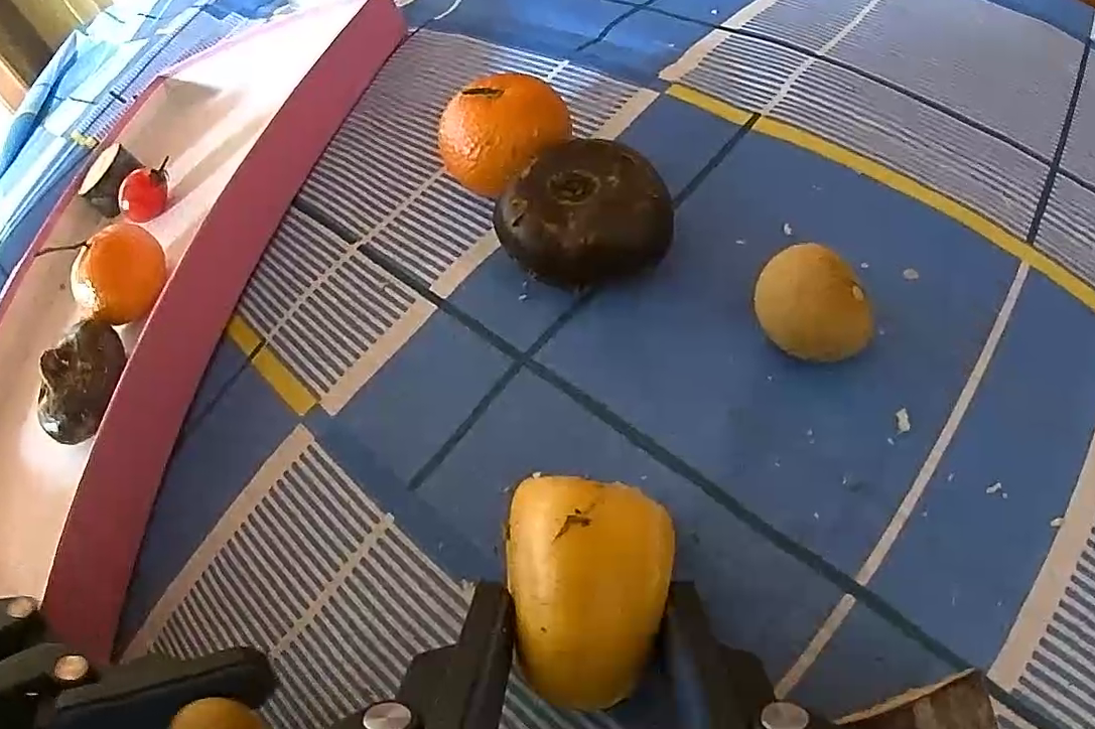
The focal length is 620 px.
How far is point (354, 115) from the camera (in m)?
0.22
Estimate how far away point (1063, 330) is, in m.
0.13
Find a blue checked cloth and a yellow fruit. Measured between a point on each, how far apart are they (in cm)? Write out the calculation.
Blue checked cloth: at (1049, 357), depth ≈ 12.6 cm
Yellow fruit: at (590, 589), depth ≈ 10.3 cm
Offset in the image plane ≈ 12.7 cm
Depth offset = 12.6 - 10.3 = 2.3 cm
Total distance = √(offset in the image plane² + depth offset²) = √(12.7² + 2.3²) = 12.9 cm
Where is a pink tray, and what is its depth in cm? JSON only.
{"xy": [192, 377], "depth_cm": 17.1}
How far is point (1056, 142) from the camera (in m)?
0.15
